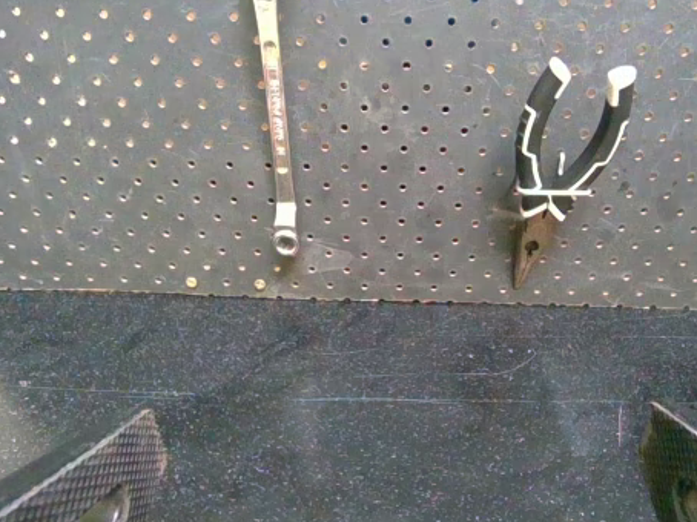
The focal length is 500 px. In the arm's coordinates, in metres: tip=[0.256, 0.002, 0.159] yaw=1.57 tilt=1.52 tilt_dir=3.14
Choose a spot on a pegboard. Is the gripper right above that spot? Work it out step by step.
Pegboard: pixel (89, 175)
Spot straight below the gripper: below the image
Error right in the image: about -0.219 m
Error up in the image: about 0.240 m
Image right, in the arm's axes = (cos(yaw), sin(yaw)) = (cos(1.57), sin(1.57)) = (0.001, 1.000)
Image up, in the arm's axes = (-sin(yaw), cos(yaw)) = (-1.000, 0.001)
Move = error right * image right + error up * image up = -0.219 * (0.001, 1.000) + 0.240 * (-1.000, 0.001) = (-0.240, -0.219) m
Goal = tip + move = (0.256, 0.002) + (-0.240, -0.219) = (0.016, -0.217) m
Length of the move = sqrt((-0.240)^2 + (-0.219)^2) = 0.325 m
Lined up (within 0.02 m)? 0.325 >= 0.02, so no
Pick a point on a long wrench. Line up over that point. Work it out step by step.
Long wrench: pixel (287, 206)
Spot straight below the gripper: below the image
Error right in the image: about -0.082 m
Error up in the image: about 0.238 m
Image right, in the arm's axes = (cos(yaw), sin(yaw)) = (cos(1.57), sin(1.57)) = (0.001, 1.000)
Image up, in the arm's axes = (-sin(yaw), cos(yaw)) = (-1.000, 0.001)
Move = error right * image right + error up * image up = -0.082 * (0.001, 1.000) + 0.238 * (-1.000, 0.001) = (-0.238, -0.082) m
Goal = tip + move = (0.256, 0.002) + (-0.238, -0.082) = (0.018, -0.080) m
Length of the move = sqrt((-0.238)^2 + (-0.082)^2) = 0.252 m
Lined up before the move (within 0.02 m)? 0.252 >= 0.02, so no
